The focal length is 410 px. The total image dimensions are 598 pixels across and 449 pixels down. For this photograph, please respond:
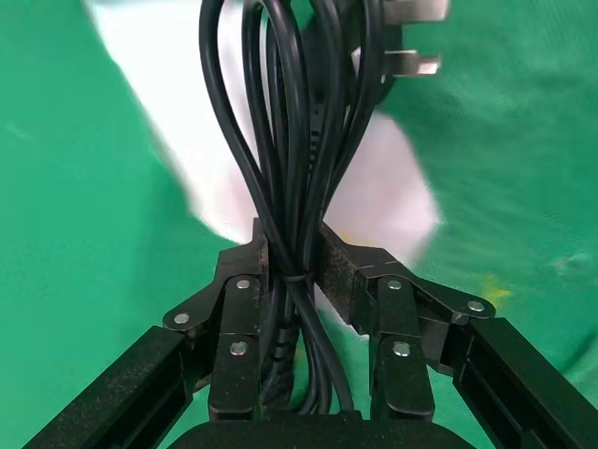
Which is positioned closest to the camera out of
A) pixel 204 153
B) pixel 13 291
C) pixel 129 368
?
pixel 129 368

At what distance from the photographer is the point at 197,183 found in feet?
0.665

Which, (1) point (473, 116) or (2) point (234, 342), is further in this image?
(1) point (473, 116)

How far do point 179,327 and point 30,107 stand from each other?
0.588ft

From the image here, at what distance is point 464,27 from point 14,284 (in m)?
0.287

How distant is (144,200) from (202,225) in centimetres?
3.5

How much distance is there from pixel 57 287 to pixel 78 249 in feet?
0.113

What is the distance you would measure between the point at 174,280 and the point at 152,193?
50mm

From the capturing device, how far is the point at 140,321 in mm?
239

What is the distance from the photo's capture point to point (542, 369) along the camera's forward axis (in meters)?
0.092

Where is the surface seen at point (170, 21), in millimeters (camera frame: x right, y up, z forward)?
(-58, 92, 180)

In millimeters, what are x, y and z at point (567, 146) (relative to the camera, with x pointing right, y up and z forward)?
(105, 31, 167)

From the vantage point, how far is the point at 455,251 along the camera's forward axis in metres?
0.187

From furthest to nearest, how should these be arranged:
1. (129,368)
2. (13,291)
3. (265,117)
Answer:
1. (13,291)
2. (265,117)
3. (129,368)

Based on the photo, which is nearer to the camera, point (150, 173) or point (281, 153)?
point (281, 153)

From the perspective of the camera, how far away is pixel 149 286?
0.229m

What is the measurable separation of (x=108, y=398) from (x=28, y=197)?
0.197m

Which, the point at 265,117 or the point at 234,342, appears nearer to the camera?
the point at 234,342

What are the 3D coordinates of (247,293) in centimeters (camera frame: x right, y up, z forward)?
(-1.5, -2.0, 11.8)

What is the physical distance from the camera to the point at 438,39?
0.162 metres

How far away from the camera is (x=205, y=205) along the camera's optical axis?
8.09 inches

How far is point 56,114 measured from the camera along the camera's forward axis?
0.681 feet

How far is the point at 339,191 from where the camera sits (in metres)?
0.187
